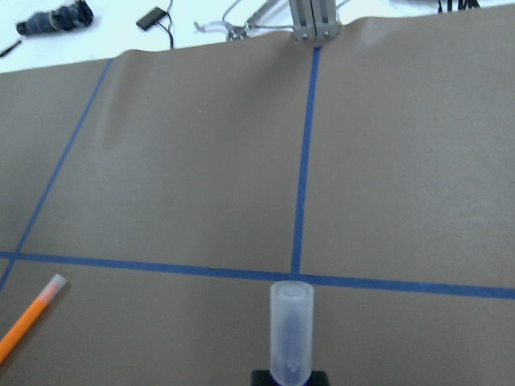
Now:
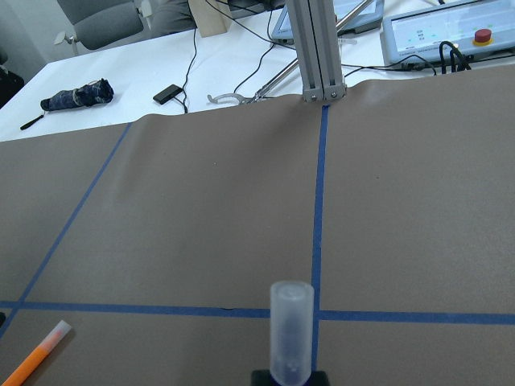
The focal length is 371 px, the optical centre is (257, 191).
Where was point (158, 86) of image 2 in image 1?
[140, 9]
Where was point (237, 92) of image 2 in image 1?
[226, 19]
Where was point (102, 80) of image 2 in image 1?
[80, 2]
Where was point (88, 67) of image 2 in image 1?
out of view
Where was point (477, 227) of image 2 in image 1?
[462, 194]
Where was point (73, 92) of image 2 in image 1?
[50, 14]
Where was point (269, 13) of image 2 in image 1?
out of view
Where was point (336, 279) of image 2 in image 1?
[318, 243]
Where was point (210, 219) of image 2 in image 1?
[197, 174]
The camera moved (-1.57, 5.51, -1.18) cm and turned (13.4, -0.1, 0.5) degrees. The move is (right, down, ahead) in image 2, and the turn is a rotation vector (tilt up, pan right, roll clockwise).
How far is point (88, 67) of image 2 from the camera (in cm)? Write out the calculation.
In image 1: out of view, so can't triangulate
Depth by eye ≈ 122.5 cm
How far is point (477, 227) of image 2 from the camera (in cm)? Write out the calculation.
In image 1: (462, 194)
Lens distortion: small
With the camera's turn undone = (462, 194) rotated by (-13.4, 0.1, -0.5) degrees = (469, 281)
Parallax in y = 281 - 227 = 54 px
Pixels from centre = 281 - 191 = 90 px
Depth = (focal length × move down - pixels from centre × move ahead) / parallax = (371 × 5.51 - 90 × (-1.18)) / 54 = (2044.21 - (-106.2)) / 54 = 2150.41 / 54 = 39.8 cm
